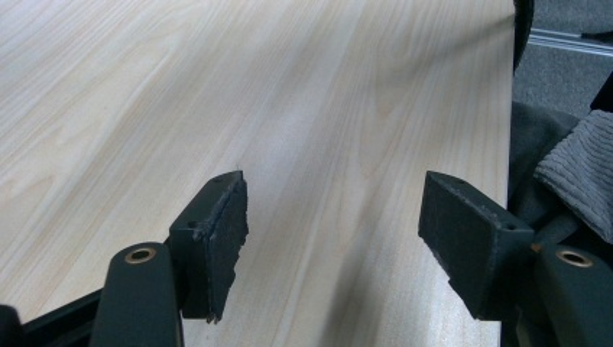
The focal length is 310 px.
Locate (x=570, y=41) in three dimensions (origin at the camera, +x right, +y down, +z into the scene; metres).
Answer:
(0.962, -0.484, 1.137)

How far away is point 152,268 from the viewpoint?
0.206ft

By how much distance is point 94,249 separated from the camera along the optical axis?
156 millimetres

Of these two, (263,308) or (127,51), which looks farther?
(127,51)

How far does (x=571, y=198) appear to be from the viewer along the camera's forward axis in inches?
9.45

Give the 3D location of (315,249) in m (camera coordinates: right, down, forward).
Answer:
(0.004, 0.036, 0.150)

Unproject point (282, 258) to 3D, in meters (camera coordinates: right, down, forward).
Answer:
(-0.011, 0.040, 0.149)

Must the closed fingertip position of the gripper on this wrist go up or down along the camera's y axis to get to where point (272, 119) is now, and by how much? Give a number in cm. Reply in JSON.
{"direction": "up", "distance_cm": 4.1}

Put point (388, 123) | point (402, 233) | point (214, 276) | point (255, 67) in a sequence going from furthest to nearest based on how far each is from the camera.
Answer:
point (255, 67), point (388, 123), point (402, 233), point (214, 276)

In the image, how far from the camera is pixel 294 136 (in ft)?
0.60

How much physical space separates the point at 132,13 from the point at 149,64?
69 millimetres

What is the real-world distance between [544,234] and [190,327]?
0.27 meters

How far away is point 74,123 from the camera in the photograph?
0.20 metres

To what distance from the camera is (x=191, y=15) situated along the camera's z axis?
249mm

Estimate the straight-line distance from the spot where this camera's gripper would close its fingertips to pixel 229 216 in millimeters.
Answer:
43

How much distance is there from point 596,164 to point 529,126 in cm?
5.4

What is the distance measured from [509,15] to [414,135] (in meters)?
0.14

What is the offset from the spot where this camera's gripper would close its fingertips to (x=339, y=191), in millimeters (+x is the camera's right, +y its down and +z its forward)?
(7, 2, 51)

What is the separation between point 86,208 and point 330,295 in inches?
5.39

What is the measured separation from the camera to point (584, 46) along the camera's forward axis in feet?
3.68

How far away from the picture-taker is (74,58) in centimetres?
23.1

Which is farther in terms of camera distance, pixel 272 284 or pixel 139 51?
pixel 139 51

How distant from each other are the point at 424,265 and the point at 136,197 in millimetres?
151

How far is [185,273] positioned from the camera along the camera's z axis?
7.0 centimetres

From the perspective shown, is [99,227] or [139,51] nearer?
[99,227]

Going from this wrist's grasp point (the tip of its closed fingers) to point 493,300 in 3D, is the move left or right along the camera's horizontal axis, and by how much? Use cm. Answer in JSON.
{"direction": "right", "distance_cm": 3.4}

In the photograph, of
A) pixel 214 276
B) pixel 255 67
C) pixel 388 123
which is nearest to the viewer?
pixel 214 276
